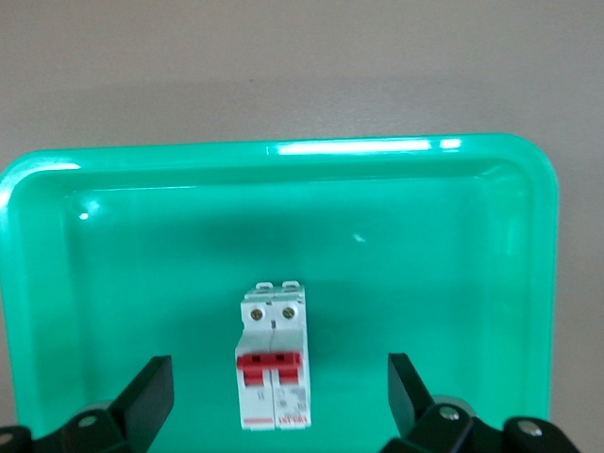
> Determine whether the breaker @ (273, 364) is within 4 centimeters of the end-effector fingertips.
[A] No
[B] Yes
[B] Yes
